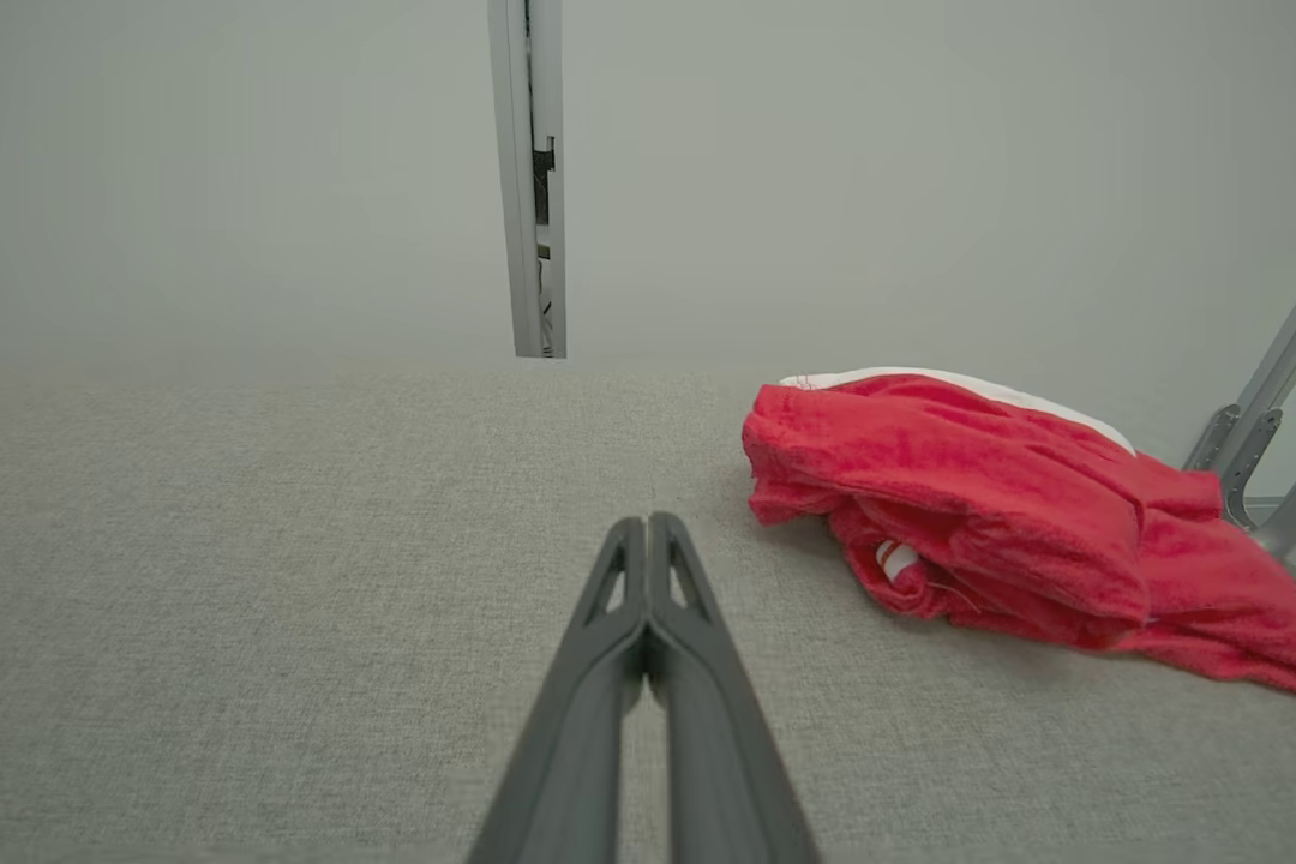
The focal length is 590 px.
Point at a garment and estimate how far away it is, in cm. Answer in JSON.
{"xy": [1023, 517], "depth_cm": 20.0}
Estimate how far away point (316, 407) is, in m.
0.36
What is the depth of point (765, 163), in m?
0.68
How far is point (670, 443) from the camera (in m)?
0.35
